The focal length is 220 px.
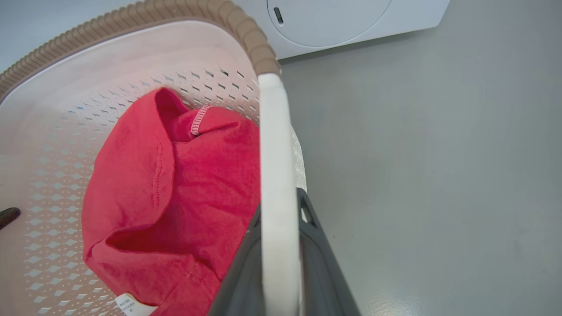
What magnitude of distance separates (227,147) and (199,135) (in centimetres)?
2.7

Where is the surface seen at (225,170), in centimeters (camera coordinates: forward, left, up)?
(15.9, 4.0, -1.0)

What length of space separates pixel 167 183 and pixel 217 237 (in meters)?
0.055

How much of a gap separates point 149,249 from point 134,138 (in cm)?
8.6

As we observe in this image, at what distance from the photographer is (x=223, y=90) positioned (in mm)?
161

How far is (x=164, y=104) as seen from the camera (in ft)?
0.556

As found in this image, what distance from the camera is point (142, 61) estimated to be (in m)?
0.145

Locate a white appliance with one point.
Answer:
(351, 22)

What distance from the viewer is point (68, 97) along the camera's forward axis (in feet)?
0.556

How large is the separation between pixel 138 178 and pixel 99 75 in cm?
8.1

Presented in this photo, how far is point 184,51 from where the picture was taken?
0.136m

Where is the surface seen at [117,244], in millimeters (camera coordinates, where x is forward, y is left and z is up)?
(155, 121, -64)

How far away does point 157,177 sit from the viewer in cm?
15.7

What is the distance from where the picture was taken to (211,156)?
0.159m

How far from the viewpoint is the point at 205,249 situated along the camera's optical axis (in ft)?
0.521
